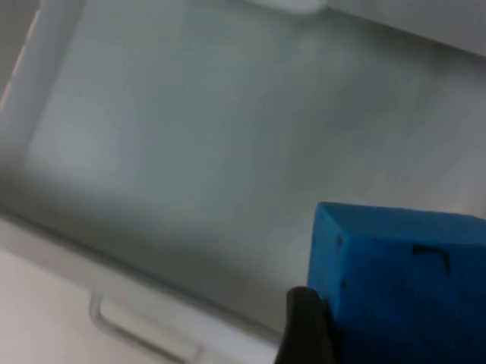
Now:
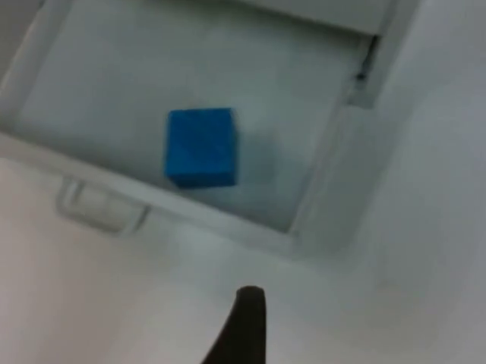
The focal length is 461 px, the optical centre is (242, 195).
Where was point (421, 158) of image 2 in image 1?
out of view
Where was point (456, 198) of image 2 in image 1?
out of view
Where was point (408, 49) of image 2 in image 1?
out of view
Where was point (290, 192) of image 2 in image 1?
hidden
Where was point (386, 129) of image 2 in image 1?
out of view
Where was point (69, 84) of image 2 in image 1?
[80, 108]
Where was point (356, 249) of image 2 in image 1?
out of view
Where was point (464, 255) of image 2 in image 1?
out of view
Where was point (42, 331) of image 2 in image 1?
out of view
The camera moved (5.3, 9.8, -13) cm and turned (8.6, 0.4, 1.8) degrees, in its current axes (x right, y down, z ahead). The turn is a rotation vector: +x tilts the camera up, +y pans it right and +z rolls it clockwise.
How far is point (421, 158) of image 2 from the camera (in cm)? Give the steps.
In image 1: out of view, so can't triangulate
Estimated depth ≈ 39.1 cm
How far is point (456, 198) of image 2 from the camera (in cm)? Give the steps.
In image 1: out of view, so can't triangulate
Estimated depth ≈ 37.8 cm
